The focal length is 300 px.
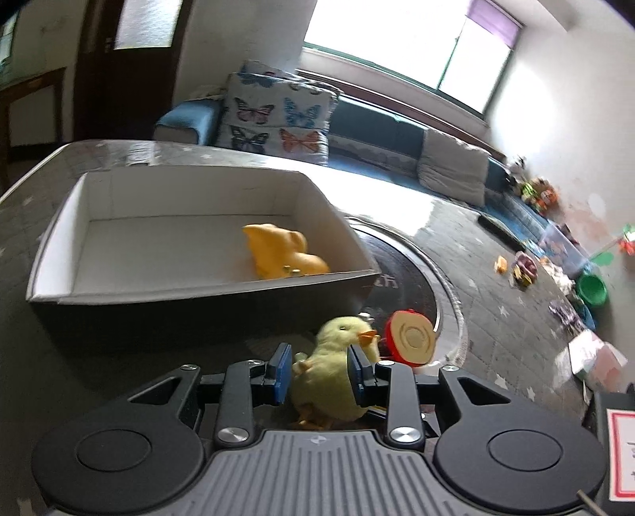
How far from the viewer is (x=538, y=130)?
1.82m

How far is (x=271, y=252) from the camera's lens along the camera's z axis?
0.909 feet

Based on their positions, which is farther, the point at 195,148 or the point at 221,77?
the point at 221,77

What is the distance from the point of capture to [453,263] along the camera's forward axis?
1.518 ft

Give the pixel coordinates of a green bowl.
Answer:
(591, 289)

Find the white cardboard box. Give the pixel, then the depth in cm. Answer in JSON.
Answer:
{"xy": [198, 295], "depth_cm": 17.4}

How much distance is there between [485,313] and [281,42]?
190.6cm

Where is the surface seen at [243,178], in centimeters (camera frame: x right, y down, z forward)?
(-9.2, -12.0, 33.1)

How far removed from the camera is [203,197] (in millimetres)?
326

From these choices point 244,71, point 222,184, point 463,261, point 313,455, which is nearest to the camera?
point 313,455

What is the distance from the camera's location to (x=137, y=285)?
0.24 meters

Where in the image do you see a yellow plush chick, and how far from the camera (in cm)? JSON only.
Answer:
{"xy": [331, 367], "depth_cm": 17.3}

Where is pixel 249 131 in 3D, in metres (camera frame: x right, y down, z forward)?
(-0.370, -0.781, 1.390)

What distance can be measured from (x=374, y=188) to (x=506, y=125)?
271.0 cm

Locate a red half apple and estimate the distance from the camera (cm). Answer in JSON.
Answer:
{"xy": [410, 337], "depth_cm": 27.2}

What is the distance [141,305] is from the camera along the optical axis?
158mm

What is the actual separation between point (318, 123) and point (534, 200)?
1819 mm

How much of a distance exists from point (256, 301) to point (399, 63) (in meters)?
2.88

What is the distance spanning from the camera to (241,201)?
1.159 feet

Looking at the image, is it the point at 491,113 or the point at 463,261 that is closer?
the point at 463,261

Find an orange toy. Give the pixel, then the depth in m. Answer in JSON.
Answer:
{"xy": [283, 250], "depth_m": 0.275}

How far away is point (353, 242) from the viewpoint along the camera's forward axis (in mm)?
279
